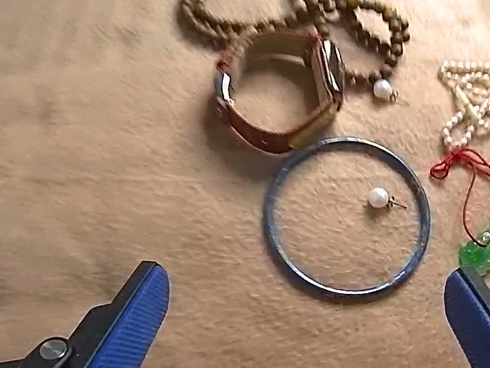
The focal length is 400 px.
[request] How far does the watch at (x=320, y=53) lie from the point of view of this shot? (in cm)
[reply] Looks like 17.3 cm.
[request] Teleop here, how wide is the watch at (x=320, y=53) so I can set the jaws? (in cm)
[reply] Looks like 5.4 cm.
